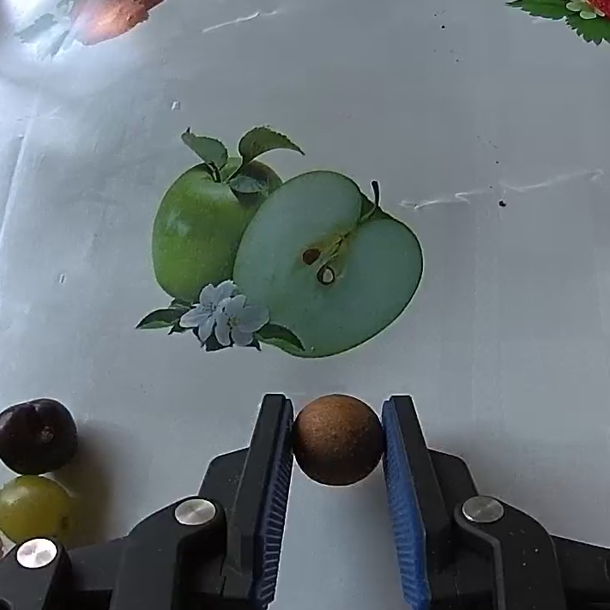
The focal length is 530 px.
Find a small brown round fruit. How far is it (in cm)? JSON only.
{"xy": [341, 444], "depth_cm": 10.6}
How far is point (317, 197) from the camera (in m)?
0.170
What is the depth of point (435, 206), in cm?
16.2
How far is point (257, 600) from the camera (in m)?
0.065
